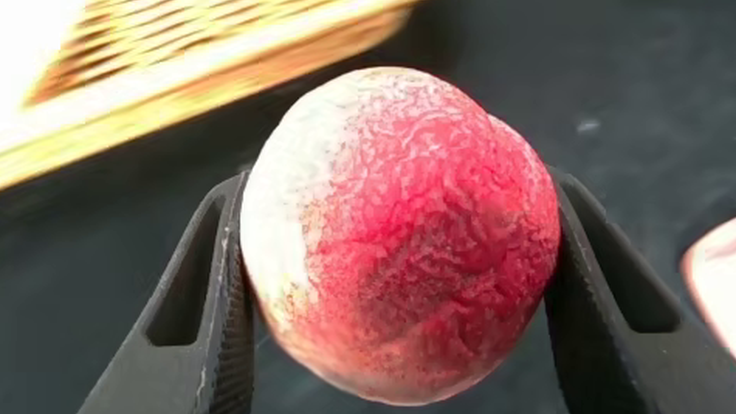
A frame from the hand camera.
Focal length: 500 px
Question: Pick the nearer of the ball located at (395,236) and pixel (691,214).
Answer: the ball located at (395,236)

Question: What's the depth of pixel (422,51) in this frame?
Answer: 0.229 m

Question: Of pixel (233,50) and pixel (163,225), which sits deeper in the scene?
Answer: pixel (163,225)

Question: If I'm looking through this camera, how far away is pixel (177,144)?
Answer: 0.205 m

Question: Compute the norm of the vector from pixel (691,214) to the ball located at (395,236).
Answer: 0.248 m

